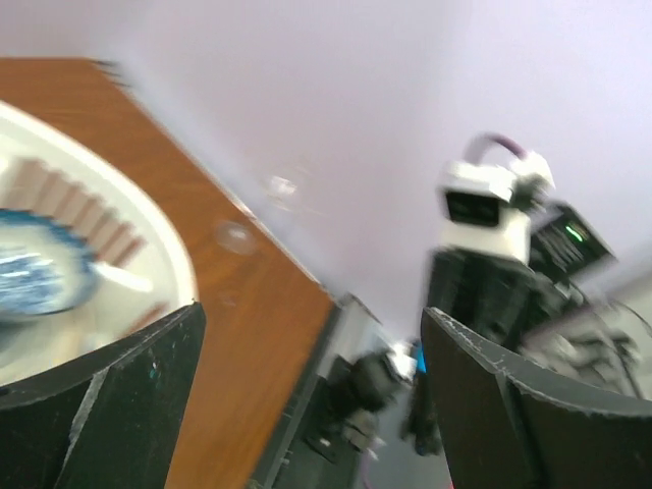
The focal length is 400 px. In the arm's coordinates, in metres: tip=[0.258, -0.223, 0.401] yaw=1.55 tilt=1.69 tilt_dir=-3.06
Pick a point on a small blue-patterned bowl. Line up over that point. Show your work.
Small blue-patterned bowl: at (48, 277)
Spot straight below the gripper: below the image
Gap right in the image ≈ -0.102 m
Gap up in the image ≈ 0.194 m
Image right, in the arm's axes = (cos(yaw), sin(yaw)) = (cos(1.55), sin(1.55)) = (0.021, 1.000)
Image up, in the arm's axes = (-sin(yaw), cos(yaw)) = (-1.000, 0.021)
Move = gap right × image right + gap up × image up = -0.102 × (0.021, 1.000) + 0.194 × (-1.000, 0.021) = (-0.196, -0.098) m
Target = tip + move = (0.258, -0.223) + (-0.196, -0.098) = (0.062, -0.321) m
Length of the move = √((-0.196)² + (-0.098)²) = 0.219 m
Lined up to begin with (within 0.02 m)? 0.219 ≥ 0.02, so no
